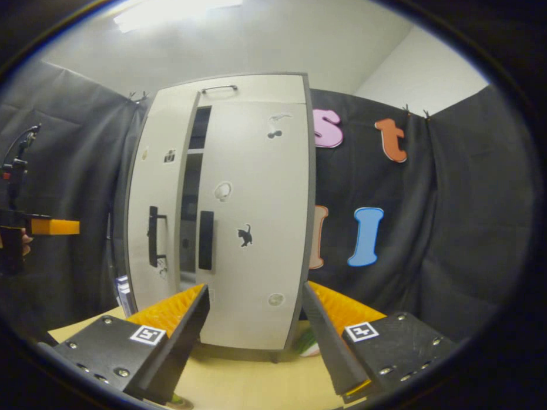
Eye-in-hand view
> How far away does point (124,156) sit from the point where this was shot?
Approximately 896 millimetres.
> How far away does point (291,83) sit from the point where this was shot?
Approximately 491 millimetres.
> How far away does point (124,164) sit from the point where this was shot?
Approximately 894 millimetres.
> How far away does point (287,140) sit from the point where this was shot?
Approximately 457 millimetres.
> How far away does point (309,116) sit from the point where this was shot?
Approximately 469 millimetres.
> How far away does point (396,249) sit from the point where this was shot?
Approximately 816 millimetres.
